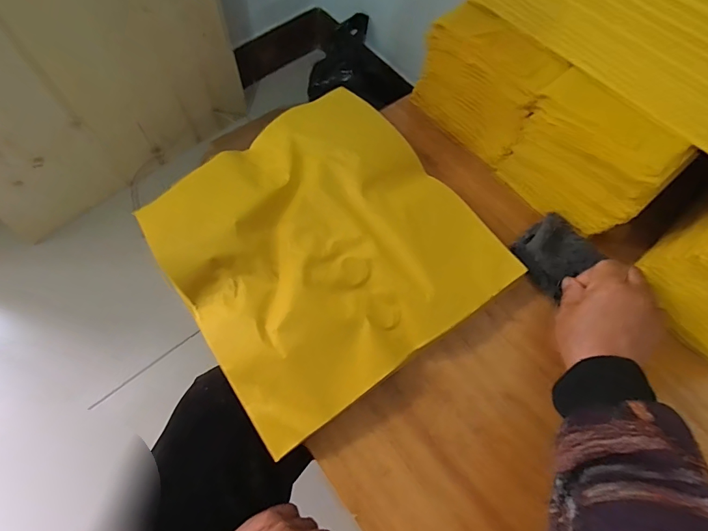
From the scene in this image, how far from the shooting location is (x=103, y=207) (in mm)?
924

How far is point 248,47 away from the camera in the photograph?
0.96 metres

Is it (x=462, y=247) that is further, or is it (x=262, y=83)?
(x=262, y=83)

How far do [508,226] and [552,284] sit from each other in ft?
0.26

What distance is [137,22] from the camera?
2.412 ft

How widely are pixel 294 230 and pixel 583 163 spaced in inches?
10.76

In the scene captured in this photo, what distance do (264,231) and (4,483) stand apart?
1169 millimetres

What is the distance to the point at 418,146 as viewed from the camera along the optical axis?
0.50m

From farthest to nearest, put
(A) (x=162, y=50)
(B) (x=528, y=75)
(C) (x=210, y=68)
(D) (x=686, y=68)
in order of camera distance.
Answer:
(C) (x=210, y=68), (A) (x=162, y=50), (B) (x=528, y=75), (D) (x=686, y=68)

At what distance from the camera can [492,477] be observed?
0.35 m

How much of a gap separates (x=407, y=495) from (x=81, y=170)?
0.89m

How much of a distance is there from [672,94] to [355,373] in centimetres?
34.2

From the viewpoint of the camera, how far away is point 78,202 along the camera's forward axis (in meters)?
0.87

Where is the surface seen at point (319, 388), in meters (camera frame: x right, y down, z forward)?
(-0.030, 0.105, 0.344)

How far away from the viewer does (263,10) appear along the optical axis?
3.108 feet

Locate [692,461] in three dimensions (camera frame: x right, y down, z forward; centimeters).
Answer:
(21.8, 12.7, 27.9)

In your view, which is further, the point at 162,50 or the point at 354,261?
the point at 162,50

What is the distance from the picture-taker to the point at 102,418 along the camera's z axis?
43.55 inches

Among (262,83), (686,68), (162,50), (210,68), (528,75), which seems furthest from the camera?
(262,83)

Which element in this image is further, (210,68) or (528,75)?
(210,68)

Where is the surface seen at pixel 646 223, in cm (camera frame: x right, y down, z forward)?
(31.4, -4.5, 46.1)

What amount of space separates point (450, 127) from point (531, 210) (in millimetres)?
133

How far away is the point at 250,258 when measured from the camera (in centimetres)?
39.0
